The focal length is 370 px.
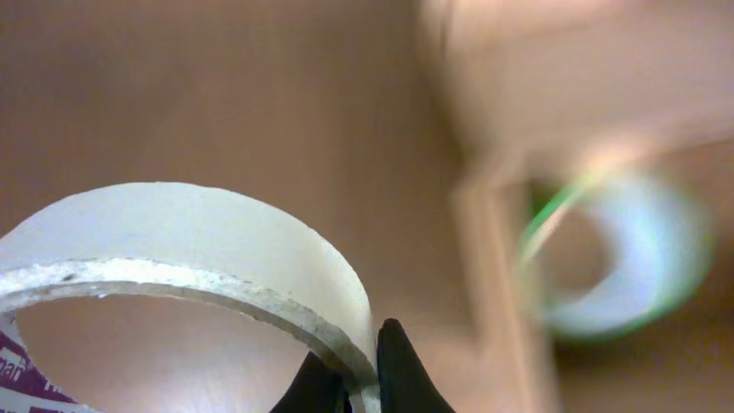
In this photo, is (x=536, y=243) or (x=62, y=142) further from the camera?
(x=62, y=142)

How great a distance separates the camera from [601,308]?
0.289 metres

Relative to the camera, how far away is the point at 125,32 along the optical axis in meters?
0.319

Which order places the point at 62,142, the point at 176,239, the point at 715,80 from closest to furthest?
the point at 176,239 < the point at 715,80 < the point at 62,142

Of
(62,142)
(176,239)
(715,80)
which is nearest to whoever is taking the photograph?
(176,239)

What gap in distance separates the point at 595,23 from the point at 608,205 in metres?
0.147

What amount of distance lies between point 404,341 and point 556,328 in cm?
26.1

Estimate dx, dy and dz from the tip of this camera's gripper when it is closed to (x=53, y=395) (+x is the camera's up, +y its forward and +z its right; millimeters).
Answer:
(-15, 1, -81)

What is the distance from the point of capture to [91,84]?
1.050ft

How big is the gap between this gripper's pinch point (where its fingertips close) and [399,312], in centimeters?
21.2

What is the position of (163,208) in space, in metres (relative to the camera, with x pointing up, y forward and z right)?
(0.000, 0.070, -0.039)

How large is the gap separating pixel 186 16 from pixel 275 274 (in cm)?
33.5

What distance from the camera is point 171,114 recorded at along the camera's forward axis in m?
0.315

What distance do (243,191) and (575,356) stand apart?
0.974 ft

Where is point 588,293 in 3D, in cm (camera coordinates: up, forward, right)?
(-6.7, 29.0, 17.4)

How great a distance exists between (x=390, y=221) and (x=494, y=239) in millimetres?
104

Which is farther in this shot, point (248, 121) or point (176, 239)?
point (248, 121)

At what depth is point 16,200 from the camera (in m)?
0.322

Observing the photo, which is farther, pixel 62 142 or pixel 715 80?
pixel 62 142

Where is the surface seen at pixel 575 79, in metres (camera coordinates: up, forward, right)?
(0.102, 0.295, 0.166)

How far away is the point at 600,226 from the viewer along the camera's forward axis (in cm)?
29.0

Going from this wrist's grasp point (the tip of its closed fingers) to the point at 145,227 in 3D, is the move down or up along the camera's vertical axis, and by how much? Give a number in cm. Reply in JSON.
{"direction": "up", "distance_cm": 3.0}

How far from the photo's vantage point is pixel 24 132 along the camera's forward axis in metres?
0.323

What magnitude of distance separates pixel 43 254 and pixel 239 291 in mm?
32

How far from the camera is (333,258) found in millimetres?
87

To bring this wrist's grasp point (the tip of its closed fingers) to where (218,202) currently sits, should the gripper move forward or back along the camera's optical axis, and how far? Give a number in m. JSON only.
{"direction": "back", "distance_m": 0.019}

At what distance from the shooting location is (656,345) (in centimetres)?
28.5
